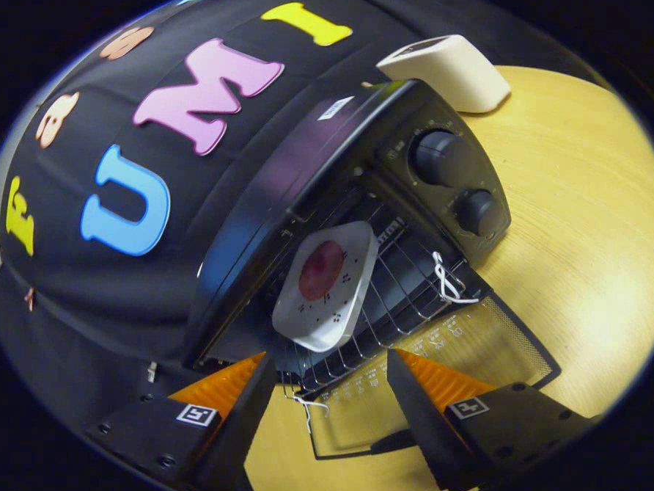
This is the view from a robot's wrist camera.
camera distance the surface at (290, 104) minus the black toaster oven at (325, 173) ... 16.9 inches.
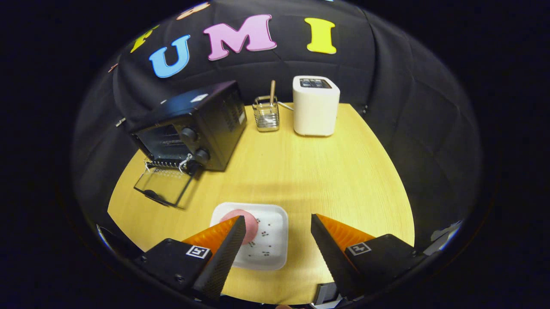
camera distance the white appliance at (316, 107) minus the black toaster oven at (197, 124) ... 3.4 inches.
